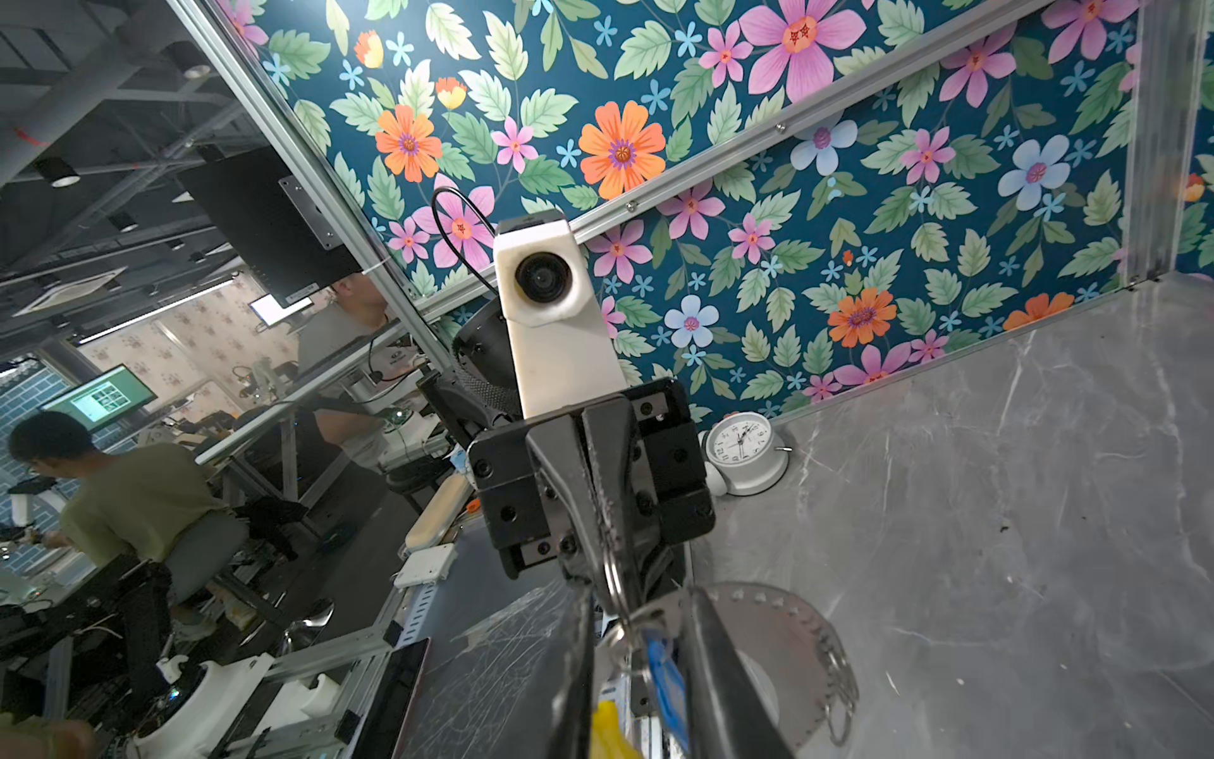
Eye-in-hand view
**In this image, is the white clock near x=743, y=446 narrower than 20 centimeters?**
yes

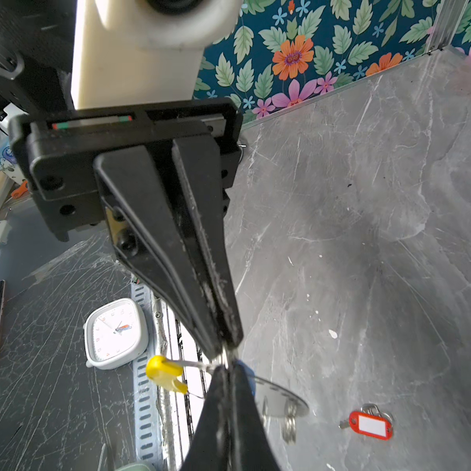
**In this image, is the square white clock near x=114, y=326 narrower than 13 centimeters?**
yes

